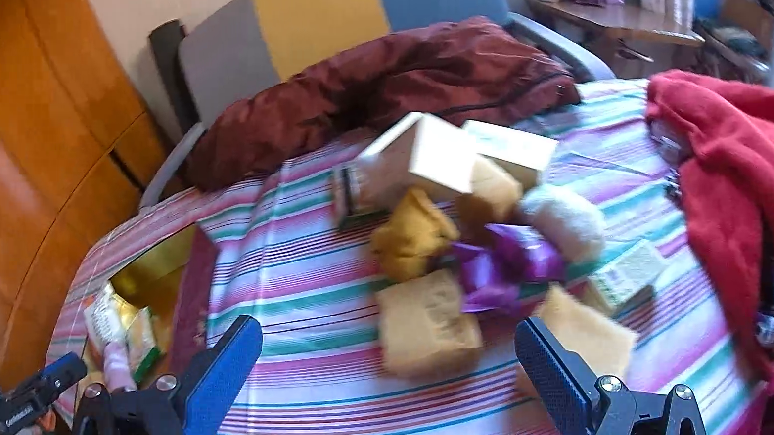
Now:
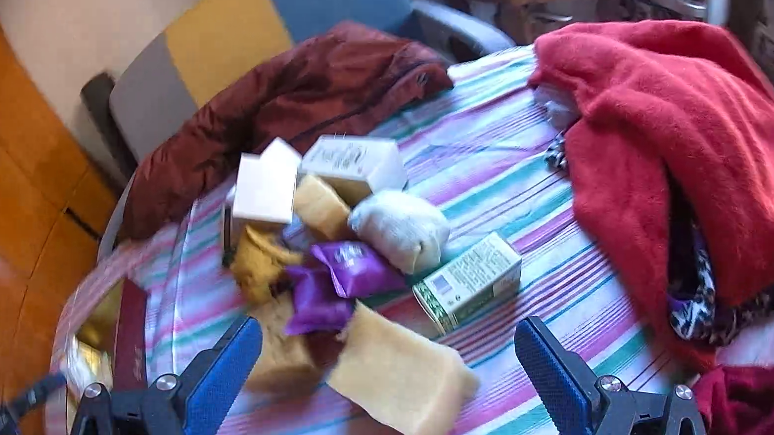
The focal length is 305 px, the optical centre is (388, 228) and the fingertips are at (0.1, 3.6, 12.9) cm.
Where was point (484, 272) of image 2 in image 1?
[644, 271]
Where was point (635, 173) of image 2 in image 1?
[738, 212]
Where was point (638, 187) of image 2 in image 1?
[740, 223]
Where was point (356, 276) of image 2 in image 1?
[543, 259]
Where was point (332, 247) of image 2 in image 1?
[511, 229]
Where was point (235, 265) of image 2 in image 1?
[388, 229]
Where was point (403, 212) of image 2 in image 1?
[578, 207]
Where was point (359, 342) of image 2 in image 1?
[553, 323]
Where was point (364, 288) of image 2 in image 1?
[549, 273]
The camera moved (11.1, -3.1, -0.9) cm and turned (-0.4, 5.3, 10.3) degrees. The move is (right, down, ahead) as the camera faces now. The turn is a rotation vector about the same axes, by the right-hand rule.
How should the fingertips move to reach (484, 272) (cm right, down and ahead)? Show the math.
Match in image 1: (644, 271)
Lens distortion: too large to triangulate
Estimated depth ≈ 18.7 cm
Right of the camera ≈ 6.2 cm
Down from the camera ≈ 2.8 cm
Offset = (right, down, depth) - fingertips = (6.2, 2.8, 18.7) - (0.1, 3.6, 12.9) = (6.1, -0.8, 5.8) cm
Would the fingertips close on that exact spot? no
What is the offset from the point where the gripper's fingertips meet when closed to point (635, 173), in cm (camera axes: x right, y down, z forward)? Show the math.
Match in image 1: (738, 212)
Lens distortion: too large to triangulate
Estimated depth ≈ 16.0 cm
Right of the camera ≈ 17.6 cm
Down from the camera ≈ -3.9 cm
Offset = (right, down, depth) - fingertips = (17.6, -3.9, 16.0) - (0.1, 3.6, 12.9) = (17.5, -7.5, 3.1) cm
Would the fingertips close on that exact spot? no
